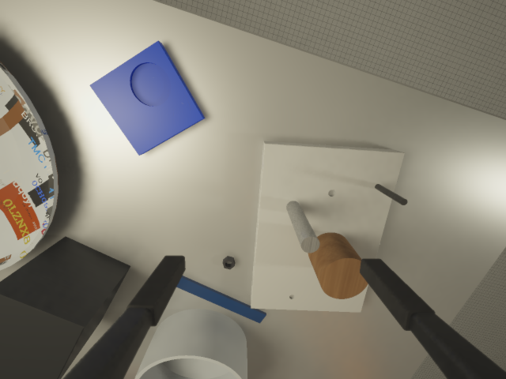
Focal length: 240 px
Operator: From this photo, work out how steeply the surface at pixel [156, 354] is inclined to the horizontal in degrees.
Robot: Approximately 89 deg
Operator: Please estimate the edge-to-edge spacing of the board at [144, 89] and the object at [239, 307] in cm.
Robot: Approximately 14.8 cm
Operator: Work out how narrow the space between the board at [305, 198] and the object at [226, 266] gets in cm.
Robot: Approximately 2.2 cm
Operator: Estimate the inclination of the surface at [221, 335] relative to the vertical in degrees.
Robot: Approximately 1 deg
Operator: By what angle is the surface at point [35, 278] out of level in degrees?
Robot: Approximately 90 deg
